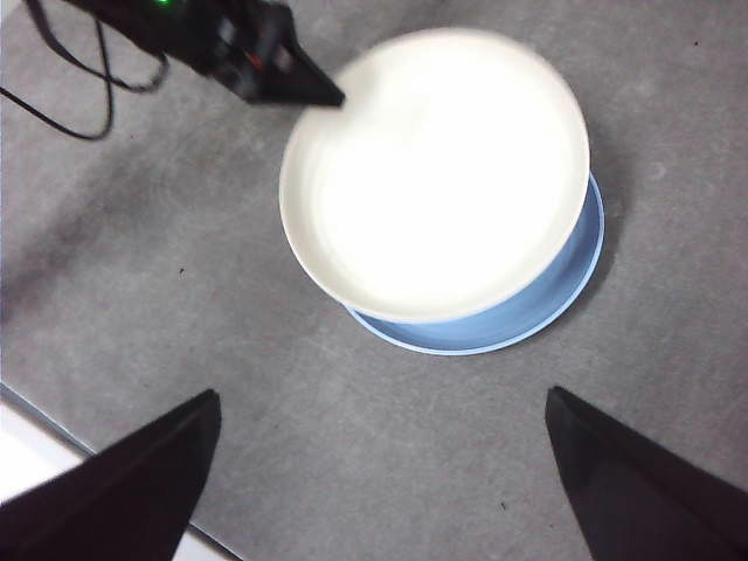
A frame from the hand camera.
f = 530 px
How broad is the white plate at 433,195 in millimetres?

Maybe 200 millimetres.

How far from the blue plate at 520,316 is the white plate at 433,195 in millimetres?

approx 104 millimetres

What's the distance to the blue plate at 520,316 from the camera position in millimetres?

Its depth is about 353 millimetres.

